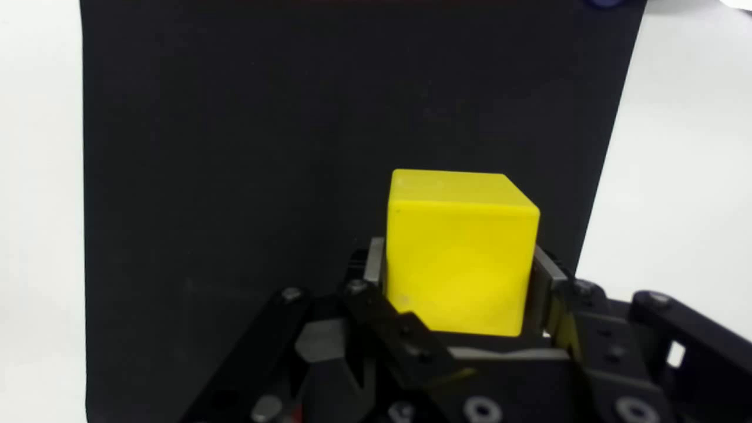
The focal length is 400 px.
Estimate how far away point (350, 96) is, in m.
0.27
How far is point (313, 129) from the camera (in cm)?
27.8
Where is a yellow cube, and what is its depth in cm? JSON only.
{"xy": [463, 216], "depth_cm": 14.0}
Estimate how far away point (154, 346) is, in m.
0.33
